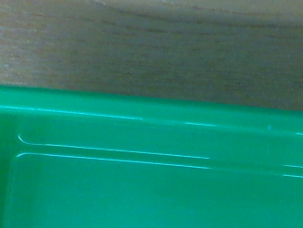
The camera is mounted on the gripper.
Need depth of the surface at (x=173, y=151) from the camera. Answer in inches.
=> Its depth is about 14.2 in.
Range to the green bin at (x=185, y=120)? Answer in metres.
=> It's about 0.250 m away.
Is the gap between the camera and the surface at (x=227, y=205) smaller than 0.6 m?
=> yes
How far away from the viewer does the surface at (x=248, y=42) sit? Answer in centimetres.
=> About 37.8 cm from the camera.
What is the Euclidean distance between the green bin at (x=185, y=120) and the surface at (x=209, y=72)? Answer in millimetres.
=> It's about 136 mm.
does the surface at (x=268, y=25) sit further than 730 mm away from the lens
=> no
